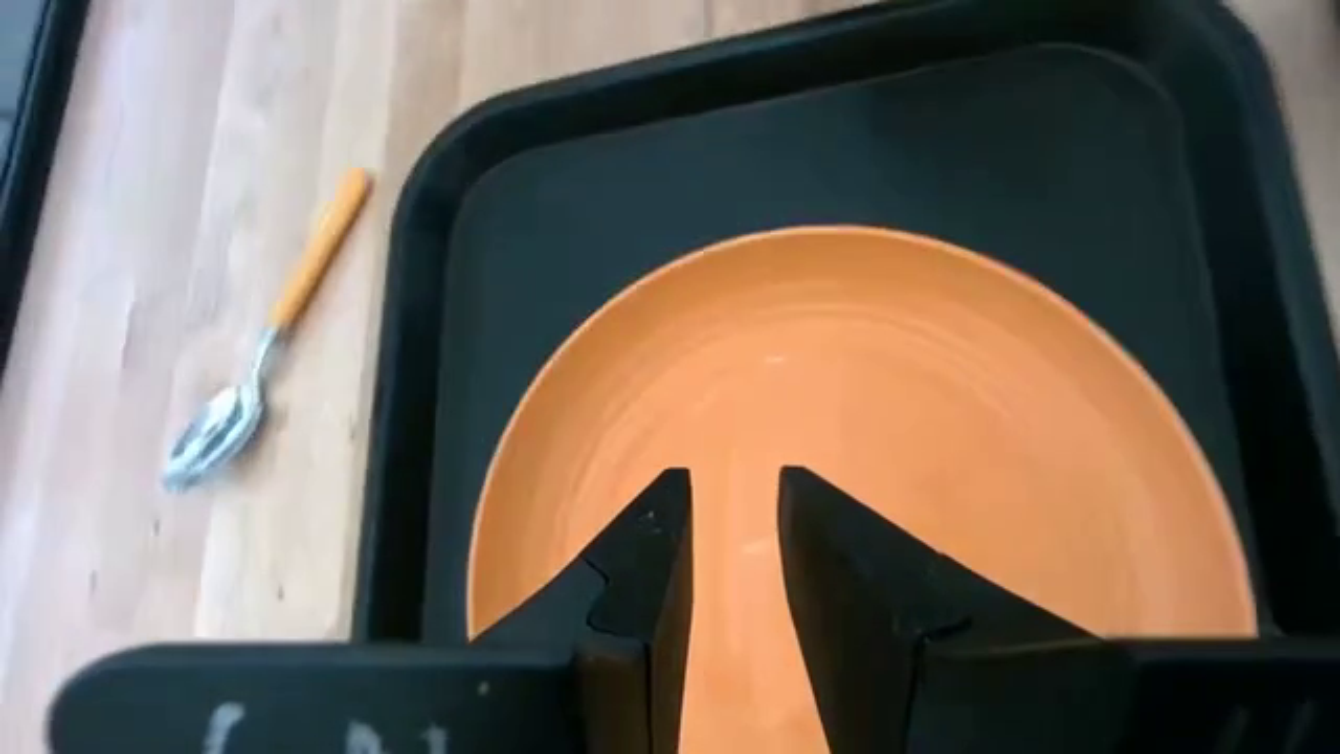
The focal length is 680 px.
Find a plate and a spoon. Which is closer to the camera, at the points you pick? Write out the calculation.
Plate: pixel (849, 352), depth ~ 25.9 cm
Spoon: pixel (216, 436), depth ~ 34.6 cm
Depths: 25.9 < 34.6
Closer: plate
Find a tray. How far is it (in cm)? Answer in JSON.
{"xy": [1050, 132], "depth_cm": 26.0}
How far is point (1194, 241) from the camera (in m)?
0.23
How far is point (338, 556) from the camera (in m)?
0.33
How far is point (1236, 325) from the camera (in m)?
0.22
